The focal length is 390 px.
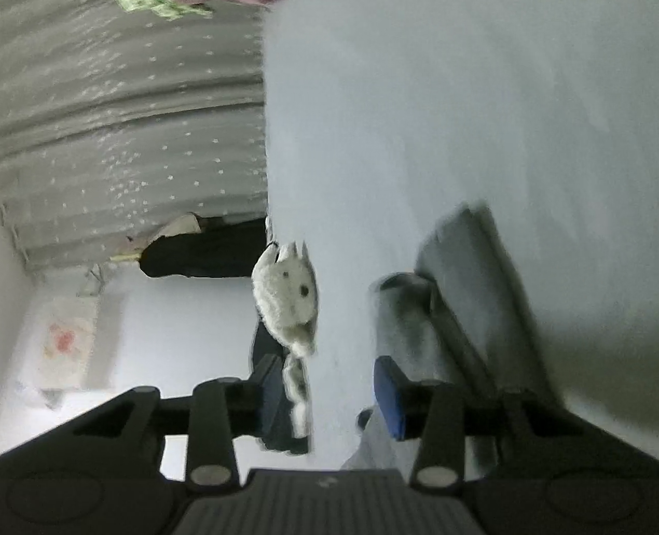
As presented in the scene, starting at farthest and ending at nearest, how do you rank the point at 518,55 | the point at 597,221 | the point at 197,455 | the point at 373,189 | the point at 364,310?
the point at 364,310 → the point at 373,189 → the point at 518,55 → the point at 597,221 → the point at 197,455

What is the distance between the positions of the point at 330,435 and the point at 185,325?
1.942 metres

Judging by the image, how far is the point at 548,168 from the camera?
129mm

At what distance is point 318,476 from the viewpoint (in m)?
0.057

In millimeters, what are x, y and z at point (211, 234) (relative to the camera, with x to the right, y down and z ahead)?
(-839, -236, 2649)

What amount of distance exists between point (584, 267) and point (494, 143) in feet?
0.241

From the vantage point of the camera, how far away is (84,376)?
2.008 metres

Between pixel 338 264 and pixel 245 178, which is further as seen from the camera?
pixel 245 178

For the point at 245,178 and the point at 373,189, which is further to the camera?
the point at 245,178

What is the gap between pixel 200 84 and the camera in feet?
6.725

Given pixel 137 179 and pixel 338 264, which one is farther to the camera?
pixel 137 179

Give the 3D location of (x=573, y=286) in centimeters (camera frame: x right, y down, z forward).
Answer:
(9.2, 0.7, 12.4)

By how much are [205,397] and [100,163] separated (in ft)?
8.778

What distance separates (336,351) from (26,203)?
9.212 feet

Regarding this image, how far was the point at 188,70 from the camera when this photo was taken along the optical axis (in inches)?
77.51

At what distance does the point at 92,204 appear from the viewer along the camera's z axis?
7.755 feet

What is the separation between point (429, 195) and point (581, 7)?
0.514 ft

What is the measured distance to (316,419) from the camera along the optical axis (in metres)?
0.978

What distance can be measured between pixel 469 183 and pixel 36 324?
3.098m

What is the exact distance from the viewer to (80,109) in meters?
1.895

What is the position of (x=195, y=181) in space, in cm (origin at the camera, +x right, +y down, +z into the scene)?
(-91.5, -59.2, 247.8)

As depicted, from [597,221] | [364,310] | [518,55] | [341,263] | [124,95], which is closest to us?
[597,221]

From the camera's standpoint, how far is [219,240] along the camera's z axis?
2.645 metres
